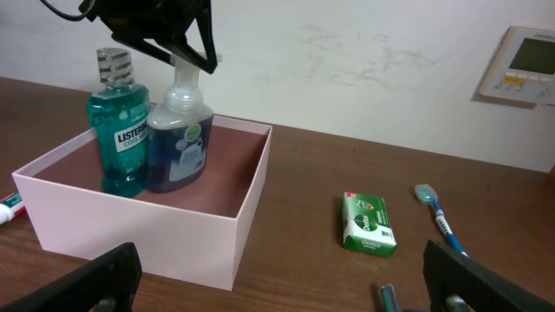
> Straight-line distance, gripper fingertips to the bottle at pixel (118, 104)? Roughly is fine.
11 inches
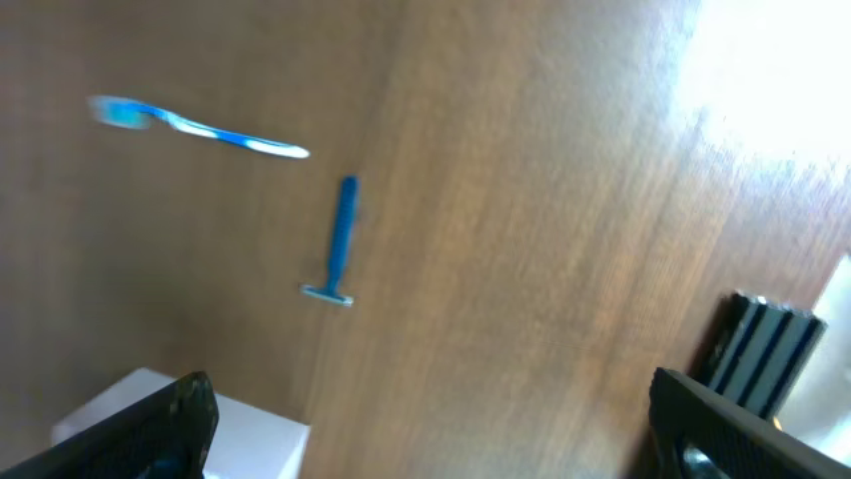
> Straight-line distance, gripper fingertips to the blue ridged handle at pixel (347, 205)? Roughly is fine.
12 inches
